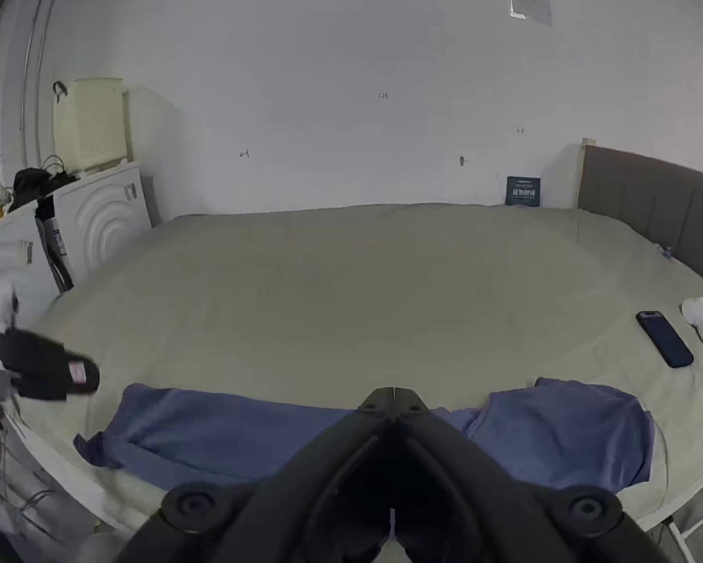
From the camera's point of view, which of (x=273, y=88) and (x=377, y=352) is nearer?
(x=377, y=352)

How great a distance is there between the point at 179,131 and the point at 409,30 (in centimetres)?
115.8

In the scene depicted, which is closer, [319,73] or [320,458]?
[320,458]

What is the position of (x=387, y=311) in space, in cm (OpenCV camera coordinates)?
(6.2, 5.2, 48.7)

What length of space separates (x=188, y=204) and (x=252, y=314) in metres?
1.142

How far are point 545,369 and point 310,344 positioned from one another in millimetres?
351

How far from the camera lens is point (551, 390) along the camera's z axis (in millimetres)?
241

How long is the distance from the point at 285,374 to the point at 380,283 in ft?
0.904

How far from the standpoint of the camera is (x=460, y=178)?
1.118 meters

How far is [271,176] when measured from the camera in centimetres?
120.8

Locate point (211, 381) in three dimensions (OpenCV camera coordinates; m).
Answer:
(-0.209, 0.145, 0.374)

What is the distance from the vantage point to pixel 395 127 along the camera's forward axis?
1049 millimetres

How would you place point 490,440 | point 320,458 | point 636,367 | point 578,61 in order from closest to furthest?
1. point 320,458
2. point 490,440
3. point 636,367
4. point 578,61

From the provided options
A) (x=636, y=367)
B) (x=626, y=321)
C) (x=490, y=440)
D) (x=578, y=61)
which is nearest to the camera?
(x=490, y=440)

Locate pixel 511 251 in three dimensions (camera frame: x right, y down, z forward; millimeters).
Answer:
(403, -74, 639)

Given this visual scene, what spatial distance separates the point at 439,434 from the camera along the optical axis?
0.238 feet

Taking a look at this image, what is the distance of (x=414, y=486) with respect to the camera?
7.6cm

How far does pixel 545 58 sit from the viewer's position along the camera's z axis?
2.548ft

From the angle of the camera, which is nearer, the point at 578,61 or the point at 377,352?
the point at 377,352

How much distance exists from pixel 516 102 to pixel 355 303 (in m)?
1.130

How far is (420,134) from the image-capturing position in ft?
3.447

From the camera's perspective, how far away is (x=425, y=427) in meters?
0.076

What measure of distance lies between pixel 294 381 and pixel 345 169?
3.278 feet
